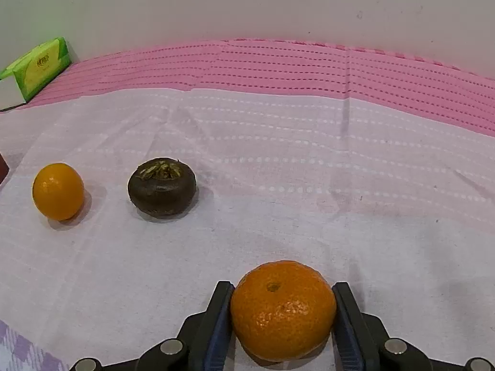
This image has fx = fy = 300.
On a slide of this picture viewed from its reverse side, which way from the dark fruit at (162, 186) is the dimpled orange mandarin at (282, 305), right or left?
Answer:
left
Suppose the dark fruit at (162, 186) leans over sideways onto the dimpled orange mandarin at (282, 305). Which side of the dark fruit at (162, 186) should be propped, right or left, camera's view?
Answer:
right
Pushing the cloth at (478, 216) from its left side in the image, would it travel toward the middle or the edge of the photo?
Answer:
the edge
